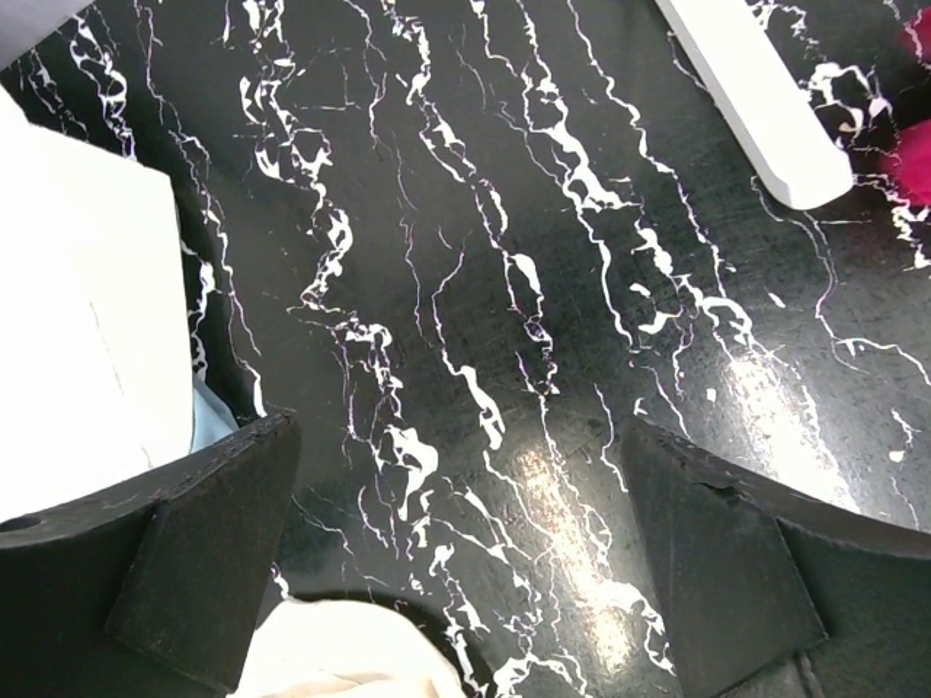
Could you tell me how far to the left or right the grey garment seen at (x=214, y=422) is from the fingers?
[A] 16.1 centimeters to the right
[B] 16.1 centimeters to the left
B
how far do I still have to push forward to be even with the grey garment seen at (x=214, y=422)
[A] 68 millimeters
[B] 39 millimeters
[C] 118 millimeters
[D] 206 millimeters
C
